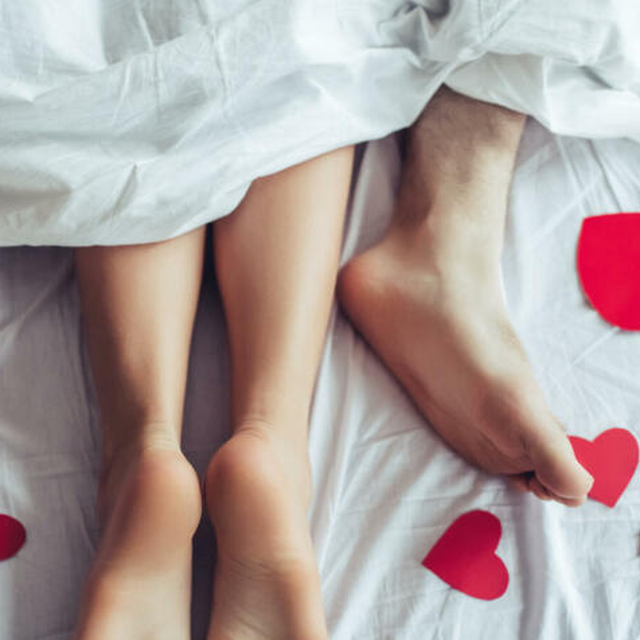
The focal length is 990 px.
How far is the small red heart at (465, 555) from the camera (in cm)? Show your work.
Opposite edges: (474, 509), (474, 599)
Actual size ≈ 7.3 cm
Size in pixels = 599 - 509 = 90 px
Depth = focal length * actual size / size in pixels = 990 * 7.3 / 90 = 80.3 cm
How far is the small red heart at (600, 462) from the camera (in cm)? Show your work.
Opposite edges: (609, 428), (609, 507)
Actual size ≈ 6.8 cm
Size in pixels = 507 - 428 = 79 px
Depth = focal length * actual size / size in pixels = 990 * 6.8 / 79 = 85.2 cm
